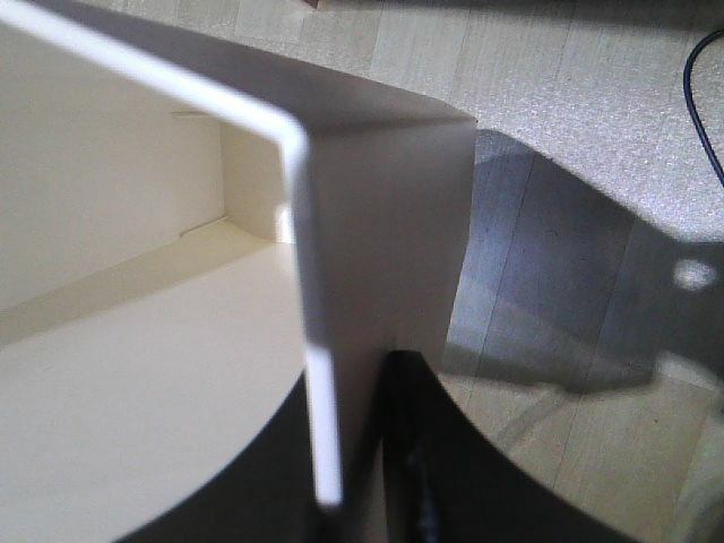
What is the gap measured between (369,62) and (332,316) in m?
0.633

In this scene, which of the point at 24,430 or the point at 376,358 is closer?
the point at 376,358

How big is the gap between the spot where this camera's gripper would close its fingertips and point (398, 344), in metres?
0.019

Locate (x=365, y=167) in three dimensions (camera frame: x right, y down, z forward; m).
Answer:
(0.000, -0.015, 0.095)

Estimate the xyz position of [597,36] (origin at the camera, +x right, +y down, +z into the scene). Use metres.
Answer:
(0.292, -0.272, 0.708)

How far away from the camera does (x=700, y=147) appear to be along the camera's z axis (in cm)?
63.1

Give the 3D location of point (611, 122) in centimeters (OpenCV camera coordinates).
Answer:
(28.3, -15.0, 64.6)

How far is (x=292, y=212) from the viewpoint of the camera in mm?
78

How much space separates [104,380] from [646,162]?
0.601 meters

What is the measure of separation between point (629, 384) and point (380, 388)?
0.704 m

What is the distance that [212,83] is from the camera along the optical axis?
7.7 centimetres

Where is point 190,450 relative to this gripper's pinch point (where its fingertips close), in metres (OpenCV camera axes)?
(-0.080, 0.061, 0.137)

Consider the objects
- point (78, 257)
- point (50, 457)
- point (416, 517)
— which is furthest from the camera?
point (78, 257)

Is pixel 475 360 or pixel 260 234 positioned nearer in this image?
pixel 260 234

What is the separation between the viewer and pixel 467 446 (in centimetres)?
8.1

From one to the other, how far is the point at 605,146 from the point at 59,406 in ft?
1.990

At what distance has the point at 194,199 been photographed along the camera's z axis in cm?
53.2

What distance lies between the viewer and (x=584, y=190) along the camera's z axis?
712 millimetres

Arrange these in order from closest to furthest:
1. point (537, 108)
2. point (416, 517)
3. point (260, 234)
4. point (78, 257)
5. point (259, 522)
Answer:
1. point (259, 522)
2. point (416, 517)
3. point (78, 257)
4. point (260, 234)
5. point (537, 108)

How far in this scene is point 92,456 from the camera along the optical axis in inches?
10.21

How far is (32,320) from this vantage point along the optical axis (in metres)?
0.364

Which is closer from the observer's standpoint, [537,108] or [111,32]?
[111,32]

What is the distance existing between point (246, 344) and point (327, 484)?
25.4 cm

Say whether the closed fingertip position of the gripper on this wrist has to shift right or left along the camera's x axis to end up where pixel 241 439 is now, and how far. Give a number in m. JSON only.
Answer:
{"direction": "left", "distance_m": 0.059}

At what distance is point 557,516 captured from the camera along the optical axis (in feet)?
0.206

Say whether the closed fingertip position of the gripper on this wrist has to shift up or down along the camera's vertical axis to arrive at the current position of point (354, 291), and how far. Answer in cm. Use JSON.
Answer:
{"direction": "up", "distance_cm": 2.3}

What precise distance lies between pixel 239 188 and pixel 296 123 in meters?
0.480
